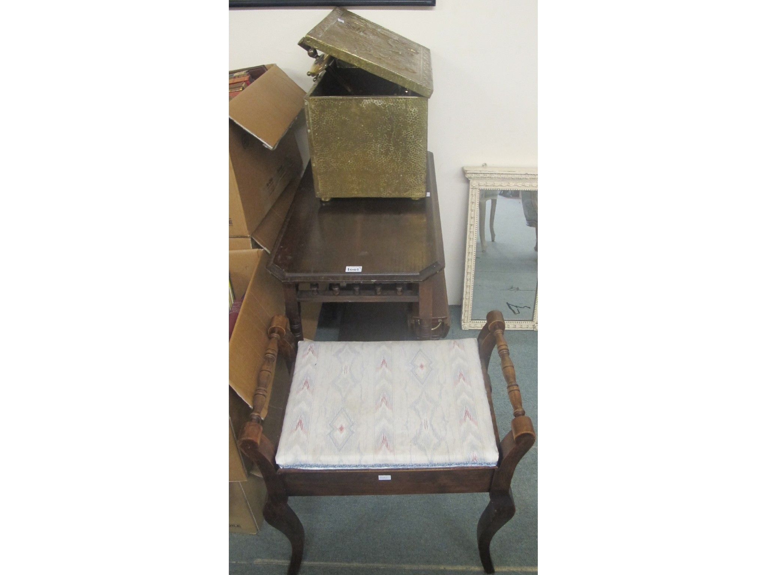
I need to know which of the mirror glass at pixel (506, 253) and the brass coal box at pixel (366, 109) is farther from the camera.
[A] the mirror glass
[B] the brass coal box
A
I need to know which of the open cardboard box at pixel (261, 151) and the spot at (355, 468) is farther from the camera.
[A] the open cardboard box at pixel (261, 151)
[B] the spot at (355, 468)
A
I need to know which of the spot at (522, 141) and the stack of cardboard box at pixel (248, 256) is farther from the camera.
[A] the stack of cardboard box at pixel (248, 256)
[B] the spot at (522, 141)
B
I need to know which of the spot at (451, 166) and the spot at (306, 391) is farther from the camera.
[A] the spot at (451, 166)
[B] the spot at (306, 391)
A
Camera-to-embossed brass lid at pixel (372, 49) range?
[A] 5 ft
[B] 3 ft
A
Next, the distance between the stack of cardboard box at pixel (248, 256) and the embossed brass lid at pixel (372, 49). Report lengths in feet.
2 ft
